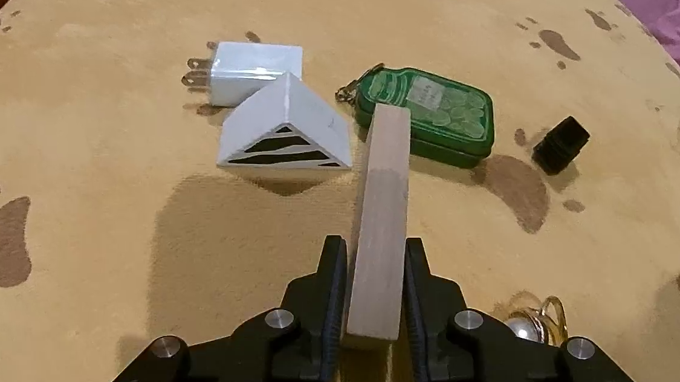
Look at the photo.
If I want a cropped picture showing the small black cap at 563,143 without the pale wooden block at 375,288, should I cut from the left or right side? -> left
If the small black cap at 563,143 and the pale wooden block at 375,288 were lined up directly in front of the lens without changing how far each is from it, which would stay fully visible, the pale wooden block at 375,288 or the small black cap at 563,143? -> the pale wooden block
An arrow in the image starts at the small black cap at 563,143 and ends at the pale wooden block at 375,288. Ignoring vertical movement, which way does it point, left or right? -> left
